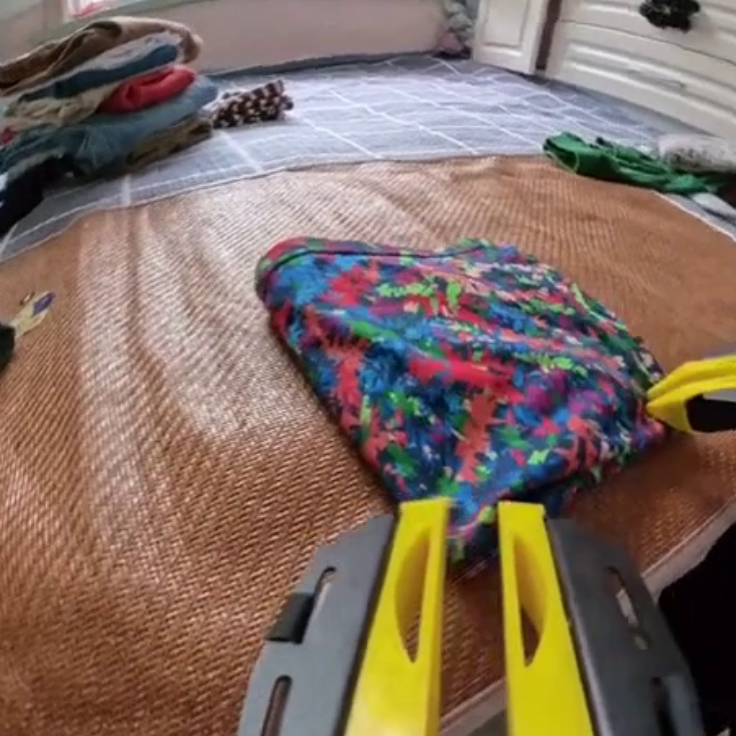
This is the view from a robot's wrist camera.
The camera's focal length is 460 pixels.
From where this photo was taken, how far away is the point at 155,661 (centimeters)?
22.0

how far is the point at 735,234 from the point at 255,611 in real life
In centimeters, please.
128.7

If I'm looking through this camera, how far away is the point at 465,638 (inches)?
8.5

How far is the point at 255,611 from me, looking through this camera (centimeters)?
24.5

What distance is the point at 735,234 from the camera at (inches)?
36.3

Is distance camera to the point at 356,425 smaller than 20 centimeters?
No

